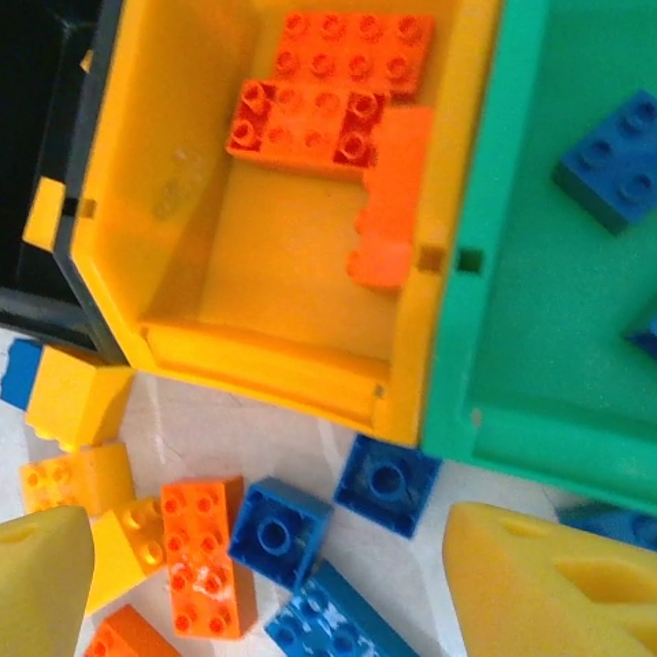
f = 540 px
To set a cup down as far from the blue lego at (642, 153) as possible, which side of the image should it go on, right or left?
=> left
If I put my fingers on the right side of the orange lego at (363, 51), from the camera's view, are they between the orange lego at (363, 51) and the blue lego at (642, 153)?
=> yes
